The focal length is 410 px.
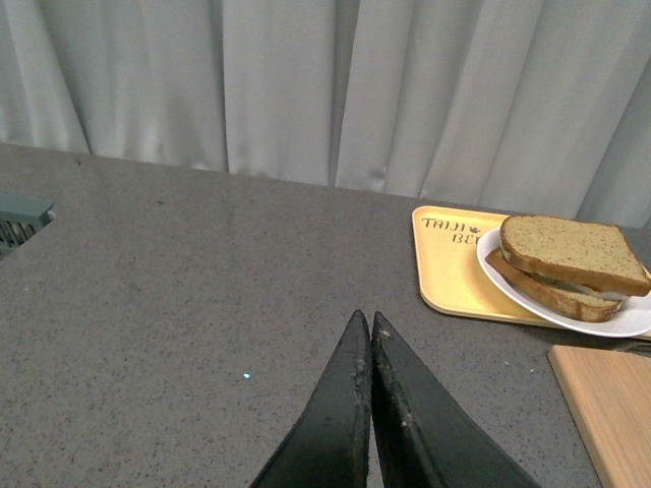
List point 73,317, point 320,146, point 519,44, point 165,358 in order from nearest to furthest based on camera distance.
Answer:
1. point 165,358
2. point 73,317
3. point 519,44
4. point 320,146

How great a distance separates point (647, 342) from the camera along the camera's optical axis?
0.449 metres

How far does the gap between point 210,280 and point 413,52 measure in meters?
0.400

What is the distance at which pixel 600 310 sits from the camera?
0.430 meters

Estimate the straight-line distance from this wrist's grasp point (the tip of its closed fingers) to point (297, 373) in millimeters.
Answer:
293

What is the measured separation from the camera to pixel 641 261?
579mm

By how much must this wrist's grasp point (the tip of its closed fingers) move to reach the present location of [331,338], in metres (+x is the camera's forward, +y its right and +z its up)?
(0.313, -0.004, -0.072)

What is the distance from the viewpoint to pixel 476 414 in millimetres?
356

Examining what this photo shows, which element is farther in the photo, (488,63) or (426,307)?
(488,63)

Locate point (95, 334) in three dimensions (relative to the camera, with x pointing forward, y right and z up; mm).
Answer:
(396, -226, -84)

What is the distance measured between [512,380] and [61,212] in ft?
1.990

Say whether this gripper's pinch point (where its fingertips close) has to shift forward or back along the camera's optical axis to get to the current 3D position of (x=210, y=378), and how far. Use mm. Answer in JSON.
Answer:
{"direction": "forward", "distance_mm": 262}

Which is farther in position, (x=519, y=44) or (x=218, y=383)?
(x=519, y=44)

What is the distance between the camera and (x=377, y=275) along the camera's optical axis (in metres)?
0.507

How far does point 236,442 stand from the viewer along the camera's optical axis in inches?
12.52

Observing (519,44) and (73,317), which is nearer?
(73,317)

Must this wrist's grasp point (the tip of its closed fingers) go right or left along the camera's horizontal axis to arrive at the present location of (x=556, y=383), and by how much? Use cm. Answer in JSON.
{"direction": "right", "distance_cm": 21.5}

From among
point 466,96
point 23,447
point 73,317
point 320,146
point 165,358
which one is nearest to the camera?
point 23,447

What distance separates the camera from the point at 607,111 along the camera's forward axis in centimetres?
55.0

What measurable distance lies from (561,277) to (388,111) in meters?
0.323

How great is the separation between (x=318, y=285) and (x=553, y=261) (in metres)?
0.260

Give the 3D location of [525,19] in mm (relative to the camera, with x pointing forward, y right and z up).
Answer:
(495, 247, 284)

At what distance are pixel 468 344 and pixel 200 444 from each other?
27.6 cm

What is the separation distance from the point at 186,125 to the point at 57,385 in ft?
1.455

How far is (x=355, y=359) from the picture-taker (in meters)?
0.078

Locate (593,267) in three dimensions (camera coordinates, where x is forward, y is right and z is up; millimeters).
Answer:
(425, 284, -19)

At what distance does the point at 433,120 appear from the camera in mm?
596
